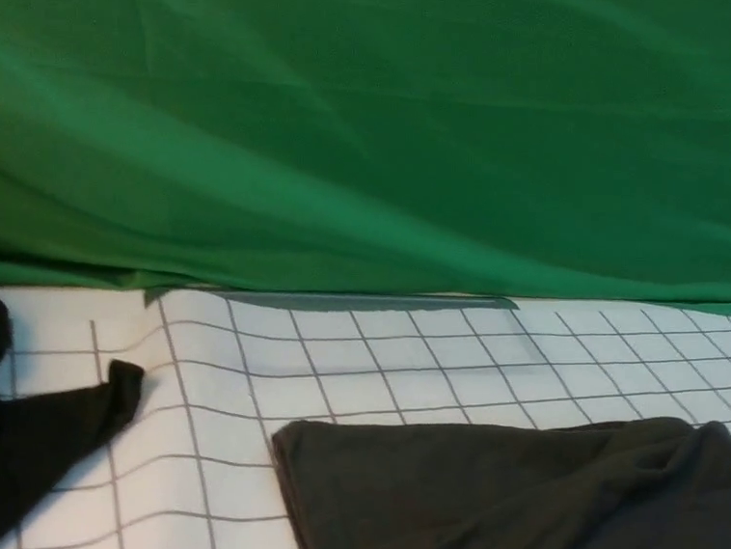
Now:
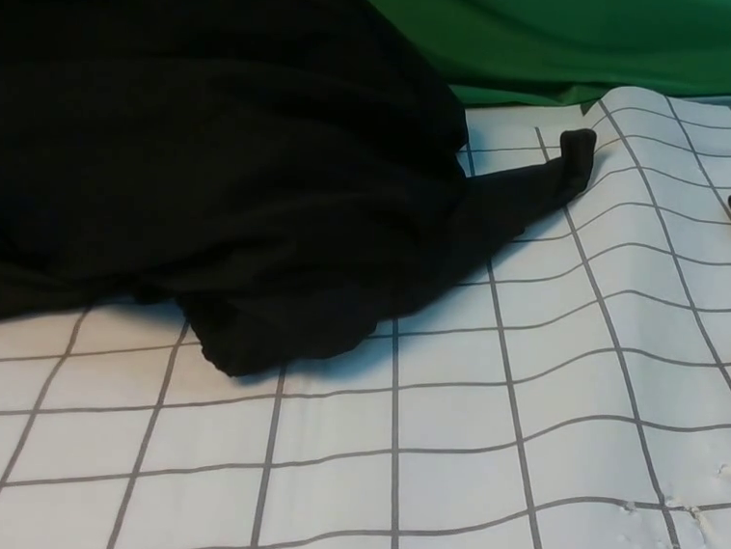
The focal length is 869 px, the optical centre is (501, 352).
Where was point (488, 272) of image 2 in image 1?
[16, 538]
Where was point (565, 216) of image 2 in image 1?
[107, 456]
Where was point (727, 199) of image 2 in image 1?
[271, 435]
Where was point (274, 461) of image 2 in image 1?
out of view
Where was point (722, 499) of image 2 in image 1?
out of view
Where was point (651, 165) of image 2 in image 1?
[199, 401]
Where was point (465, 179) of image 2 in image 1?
[0, 407]
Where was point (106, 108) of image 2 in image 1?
out of view
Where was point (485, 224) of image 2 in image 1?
[15, 479]
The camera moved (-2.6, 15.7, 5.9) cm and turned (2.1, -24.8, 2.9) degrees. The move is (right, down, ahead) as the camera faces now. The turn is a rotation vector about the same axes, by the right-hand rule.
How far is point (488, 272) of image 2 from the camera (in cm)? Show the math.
In image 1: (16, 538)
Lens distortion: small
Without the rotation = (16, 538) rotated by (-2.1, 24.8, -2.9) degrees = (442, 560)
Disparity in y = 560 - 272 = 288 px
Pixels from centre = 560 - 352 = 208 px
Depth = (focal length · move down - pixels from centre · move ahead) / disparity = (869 · 15.7 - 208 · 5.9) / 288 = (13643.3 - 1227.2) / 288 = 12416.1 / 288 = 43.1 cm
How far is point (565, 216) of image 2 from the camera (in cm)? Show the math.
In image 1: (107, 456)
Lens distortion: small
Without the rotation = (107, 456) rotated by (-2.1, 24.8, -2.9) degrees = (512, 487)
Disparity in y = 487 - 216 = 271 px
Pixels from centre = 487 - 352 = 135 px
Depth = (focal length · move down - pixels from centre · move ahead) / disparity = (869 · 15.7 - 135 · 5.9) / 271 = (13643.3 - 796.5) / 271 = 12846.8 / 271 = 47.4 cm
